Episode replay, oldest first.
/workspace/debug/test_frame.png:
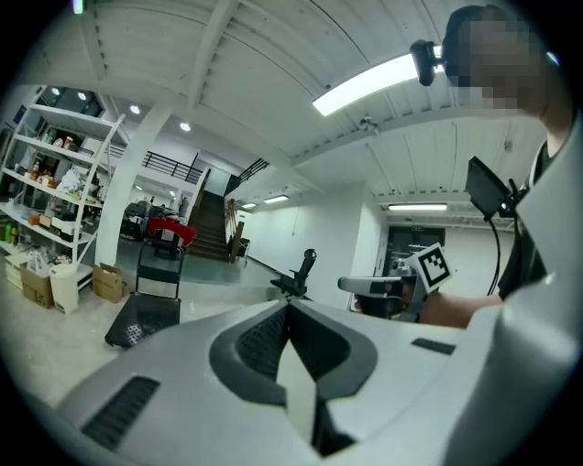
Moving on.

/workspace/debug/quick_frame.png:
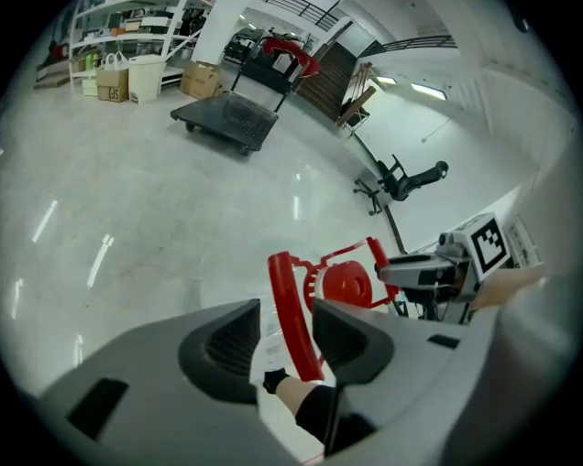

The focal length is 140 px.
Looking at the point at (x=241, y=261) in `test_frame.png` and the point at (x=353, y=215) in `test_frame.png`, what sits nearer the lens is the point at (x=353, y=215) in `test_frame.png`.
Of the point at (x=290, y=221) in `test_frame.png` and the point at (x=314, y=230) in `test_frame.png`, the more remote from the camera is the point at (x=290, y=221) in `test_frame.png`.
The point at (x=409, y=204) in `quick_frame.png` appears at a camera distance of 2.09 m.
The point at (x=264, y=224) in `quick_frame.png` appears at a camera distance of 0.75 m.
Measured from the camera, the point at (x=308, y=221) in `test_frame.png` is 3.68 m away.
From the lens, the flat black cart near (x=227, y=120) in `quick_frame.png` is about 0.71 m away.
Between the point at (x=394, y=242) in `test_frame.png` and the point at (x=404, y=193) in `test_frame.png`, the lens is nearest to the point at (x=404, y=193) in `test_frame.png`.
